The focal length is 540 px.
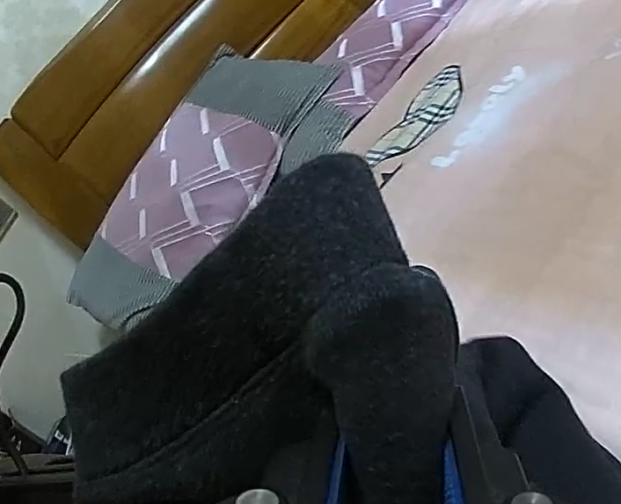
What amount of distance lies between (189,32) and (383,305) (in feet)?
3.869

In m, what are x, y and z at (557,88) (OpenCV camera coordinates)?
(0.223, -0.154, 0.447)

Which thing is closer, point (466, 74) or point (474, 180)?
point (474, 180)

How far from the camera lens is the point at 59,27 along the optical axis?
1.118 meters

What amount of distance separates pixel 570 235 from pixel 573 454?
0.586 feet

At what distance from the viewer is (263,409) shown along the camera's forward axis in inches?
4.49

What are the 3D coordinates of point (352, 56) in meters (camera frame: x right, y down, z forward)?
(0.067, -0.346, 0.918)

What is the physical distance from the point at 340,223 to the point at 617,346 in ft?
0.644

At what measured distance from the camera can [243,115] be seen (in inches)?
37.62

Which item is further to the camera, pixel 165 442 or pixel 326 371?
pixel 165 442

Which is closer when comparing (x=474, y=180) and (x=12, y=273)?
(x=474, y=180)

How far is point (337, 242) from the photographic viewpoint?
107mm

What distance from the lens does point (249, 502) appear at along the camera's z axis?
0.080 metres

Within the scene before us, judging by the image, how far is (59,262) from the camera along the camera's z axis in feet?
3.901

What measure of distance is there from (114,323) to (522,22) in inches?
33.13

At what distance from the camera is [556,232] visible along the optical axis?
0.329 metres

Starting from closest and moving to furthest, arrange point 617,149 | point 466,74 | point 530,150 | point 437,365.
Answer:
point 437,365
point 617,149
point 530,150
point 466,74

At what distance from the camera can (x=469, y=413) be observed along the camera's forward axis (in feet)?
0.330

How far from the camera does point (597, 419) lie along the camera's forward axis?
21.3cm

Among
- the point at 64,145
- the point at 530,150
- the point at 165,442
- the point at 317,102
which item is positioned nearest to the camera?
the point at 165,442

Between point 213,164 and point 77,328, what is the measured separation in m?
0.582

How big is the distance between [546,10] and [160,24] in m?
0.857

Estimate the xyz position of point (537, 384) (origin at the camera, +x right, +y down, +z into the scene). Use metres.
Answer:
(0.095, 0.057, 0.210)
